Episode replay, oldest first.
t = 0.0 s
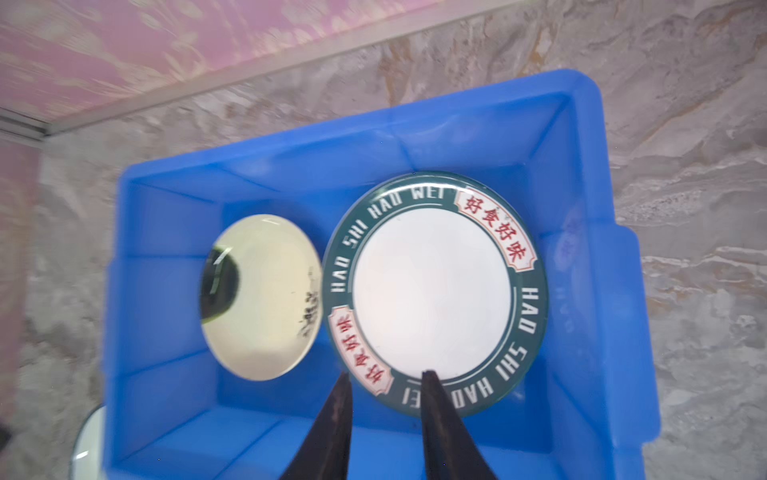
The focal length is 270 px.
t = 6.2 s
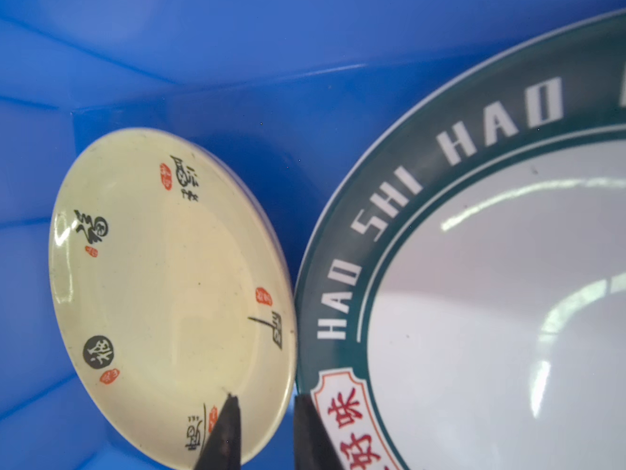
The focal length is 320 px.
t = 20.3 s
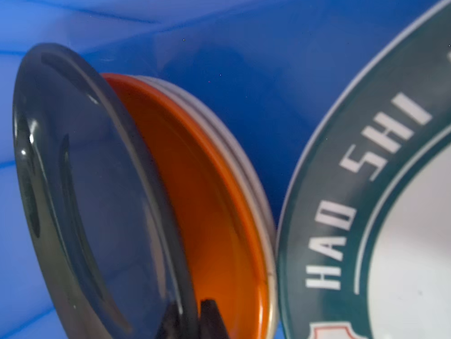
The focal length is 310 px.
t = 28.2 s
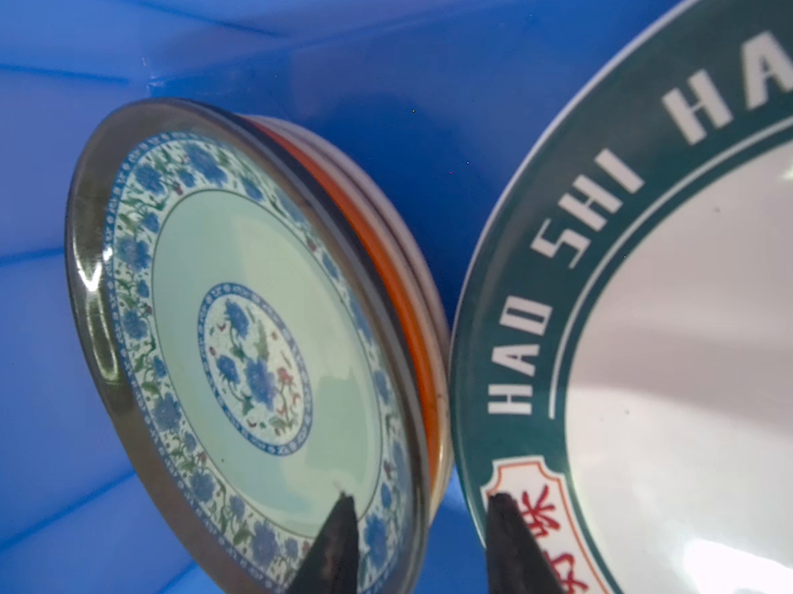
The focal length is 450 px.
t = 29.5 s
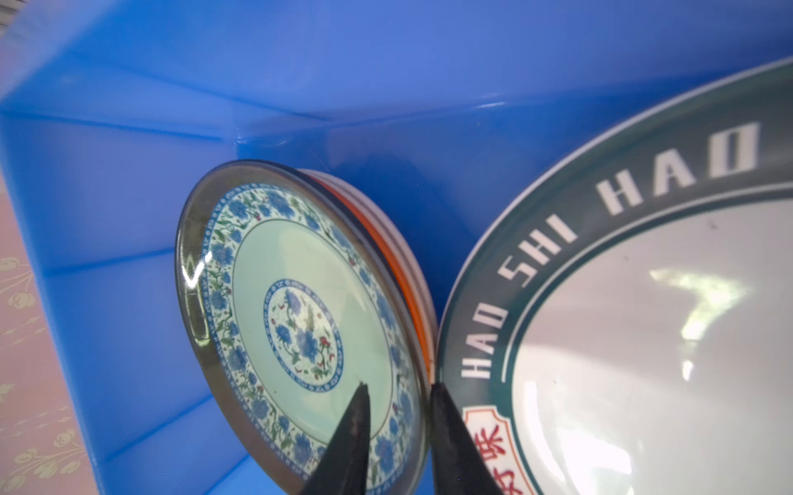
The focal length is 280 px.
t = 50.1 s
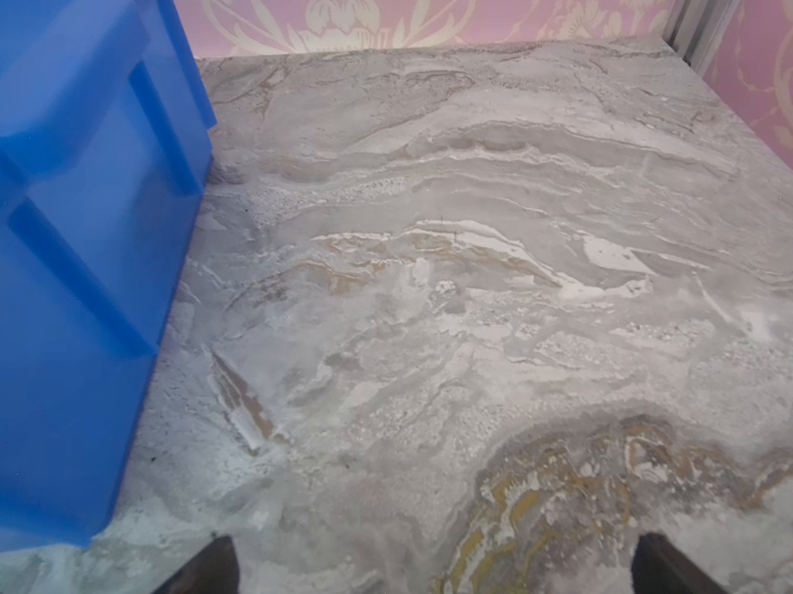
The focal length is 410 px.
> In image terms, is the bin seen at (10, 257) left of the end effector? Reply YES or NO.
YES
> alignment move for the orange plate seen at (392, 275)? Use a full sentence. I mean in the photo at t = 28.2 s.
Getting the TCP in line with the orange plate seen at (392, 275) takes 0.5 cm to the left and 3.6 cm up.
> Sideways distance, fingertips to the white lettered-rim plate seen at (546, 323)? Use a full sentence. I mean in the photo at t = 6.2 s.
The left/right displacement of the white lettered-rim plate seen at (546, 323) relative to the tool tip is 8.8 cm to the right.
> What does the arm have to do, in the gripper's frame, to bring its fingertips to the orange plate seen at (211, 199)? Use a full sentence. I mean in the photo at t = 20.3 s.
Along the gripper's own axes, the orange plate seen at (211, 199) is offset from the fingertips by 1.0 cm to the right, 2.1 cm up and 2.9 cm forward.
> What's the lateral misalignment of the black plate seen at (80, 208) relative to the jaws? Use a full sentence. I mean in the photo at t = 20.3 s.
To be in line with the black plate seen at (80, 208), the fingertips should slide 4.9 cm to the left.
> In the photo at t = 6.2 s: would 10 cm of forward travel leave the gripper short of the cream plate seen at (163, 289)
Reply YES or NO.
NO
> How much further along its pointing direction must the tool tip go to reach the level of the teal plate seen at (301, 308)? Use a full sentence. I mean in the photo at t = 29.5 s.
Counting only the direction the gripper points, the teal plate seen at (301, 308) is ahead of the jaw tips by 4.5 cm.
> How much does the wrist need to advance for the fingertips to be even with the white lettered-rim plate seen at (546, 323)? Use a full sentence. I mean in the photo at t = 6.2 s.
The along-axis distance from the fingertips to the white lettered-rim plate seen at (546, 323) works out to 1.4 cm.
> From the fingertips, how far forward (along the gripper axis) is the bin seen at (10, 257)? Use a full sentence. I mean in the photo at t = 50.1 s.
Looking down the gripper's axis, the fingertips are behind the bin seen at (10, 257) by 3.9 cm.
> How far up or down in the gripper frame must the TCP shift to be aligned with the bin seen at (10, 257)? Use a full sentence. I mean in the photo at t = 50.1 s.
Measured in the wrist cam image, the bin seen at (10, 257)'s vertical distance from the end effector's aim line is 5.6 cm up.
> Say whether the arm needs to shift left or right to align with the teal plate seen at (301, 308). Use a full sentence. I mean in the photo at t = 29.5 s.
The teal plate seen at (301, 308) lies to the gripper's left.
